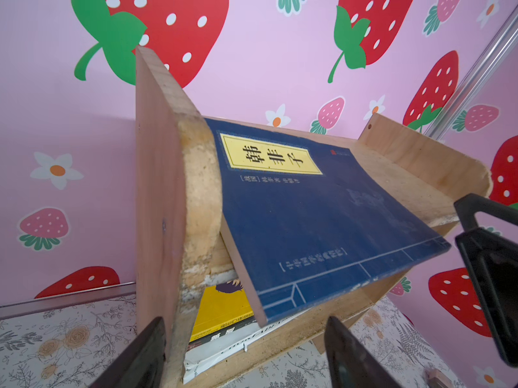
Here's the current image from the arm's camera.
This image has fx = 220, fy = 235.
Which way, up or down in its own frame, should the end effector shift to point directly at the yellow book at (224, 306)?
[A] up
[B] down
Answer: [B]
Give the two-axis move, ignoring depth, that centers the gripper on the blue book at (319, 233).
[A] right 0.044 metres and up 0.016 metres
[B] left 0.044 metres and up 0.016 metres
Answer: [A]
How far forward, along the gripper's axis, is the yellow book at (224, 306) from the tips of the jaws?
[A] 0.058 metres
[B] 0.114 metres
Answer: [B]
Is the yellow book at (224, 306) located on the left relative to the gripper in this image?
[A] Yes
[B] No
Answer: [A]
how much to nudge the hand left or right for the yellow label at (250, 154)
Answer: Right 0.005 metres.
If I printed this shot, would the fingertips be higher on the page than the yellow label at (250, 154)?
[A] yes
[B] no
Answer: [B]
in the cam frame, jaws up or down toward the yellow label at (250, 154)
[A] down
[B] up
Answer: [B]
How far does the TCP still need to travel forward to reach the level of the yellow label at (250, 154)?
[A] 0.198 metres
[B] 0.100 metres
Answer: [B]
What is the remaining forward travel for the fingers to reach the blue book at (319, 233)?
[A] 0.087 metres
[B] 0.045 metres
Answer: [B]
